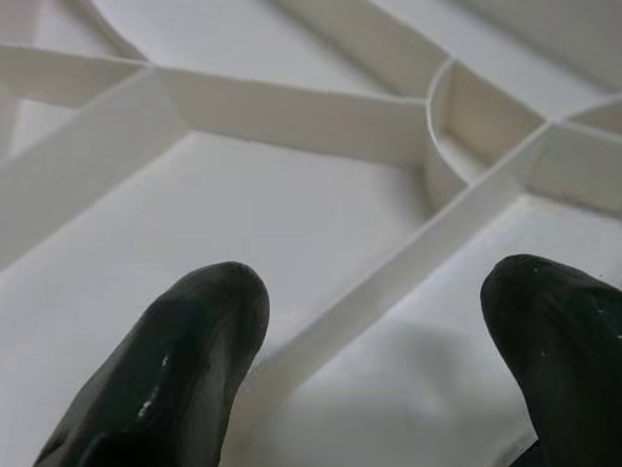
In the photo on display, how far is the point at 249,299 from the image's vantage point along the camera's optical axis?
0.293ft

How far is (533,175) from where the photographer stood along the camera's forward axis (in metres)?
0.139

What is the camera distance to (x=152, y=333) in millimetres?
66

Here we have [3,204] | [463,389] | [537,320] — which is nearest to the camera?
[537,320]

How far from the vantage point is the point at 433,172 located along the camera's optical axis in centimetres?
14.9

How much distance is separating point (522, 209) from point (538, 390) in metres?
0.075

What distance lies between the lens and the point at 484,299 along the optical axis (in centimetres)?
9.4

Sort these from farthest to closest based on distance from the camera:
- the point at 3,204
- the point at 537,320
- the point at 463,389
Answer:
the point at 3,204 > the point at 463,389 > the point at 537,320

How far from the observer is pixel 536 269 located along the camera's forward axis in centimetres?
8.3

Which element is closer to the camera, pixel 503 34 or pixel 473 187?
pixel 473 187

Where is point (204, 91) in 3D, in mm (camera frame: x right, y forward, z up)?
(-36, 174, 49)

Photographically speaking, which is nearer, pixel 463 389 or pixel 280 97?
pixel 463 389

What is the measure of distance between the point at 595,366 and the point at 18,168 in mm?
170

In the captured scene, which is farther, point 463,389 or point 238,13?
point 238,13

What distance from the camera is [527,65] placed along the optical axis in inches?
6.73

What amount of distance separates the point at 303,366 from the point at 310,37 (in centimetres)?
13.5

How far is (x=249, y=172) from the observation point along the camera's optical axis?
17.3 centimetres

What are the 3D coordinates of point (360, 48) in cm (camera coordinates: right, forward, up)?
(1.9, 18.7, 6.9)

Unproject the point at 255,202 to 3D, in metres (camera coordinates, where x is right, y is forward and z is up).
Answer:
(-0.018, 0.166, 0.010)

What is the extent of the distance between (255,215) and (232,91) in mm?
44

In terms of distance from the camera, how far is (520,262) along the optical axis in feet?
0.289

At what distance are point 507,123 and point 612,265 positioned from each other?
51 mm
